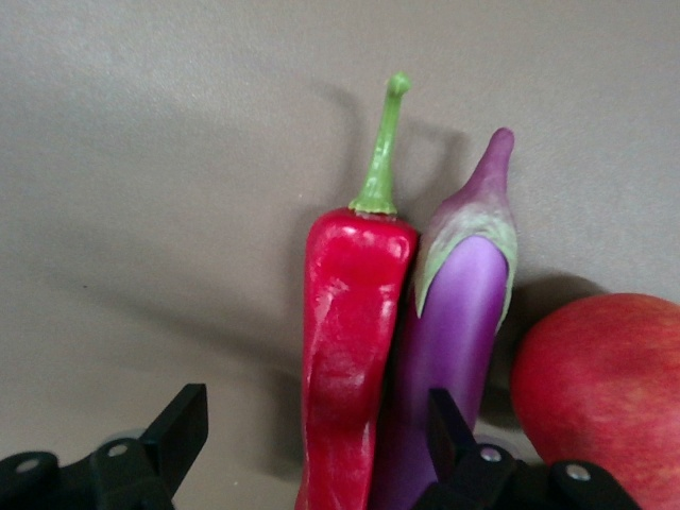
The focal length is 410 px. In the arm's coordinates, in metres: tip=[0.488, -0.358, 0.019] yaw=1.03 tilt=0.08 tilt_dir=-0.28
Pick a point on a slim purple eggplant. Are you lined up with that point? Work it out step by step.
Slim purple eggplant: pixel (459, 300)
Spot straight below the gripper: (317, 415)
Gap right in the picture: about 0.050 m
Gap up in the picture: about 0.051 m
Picture right, in the arm's axes = (cos(yaw), sin(yaw)) = (cos(1.03), sin(1.03)) = (0.515, 0.857)
Picture up, in the arm's axes = (-sin(yaw), cos(yaw)) = (-0.857, 0.515)
Move = gap right * picture right + gap up * picture up = 0.050 * (0.515, 0.857) + 0.051 * (-0.857, 0.515) = (-0.018, 0.069) m
Goal = tip + move = (0.488, -0.358) + (-0.018, 0.069) = (0.470, -0.289) m
Distance to move = sqrt((-0.018)^2 + 0.069^2) = 0.071 m
Lined up (within 0.02 m)? 0.071 >= 0.02, so no
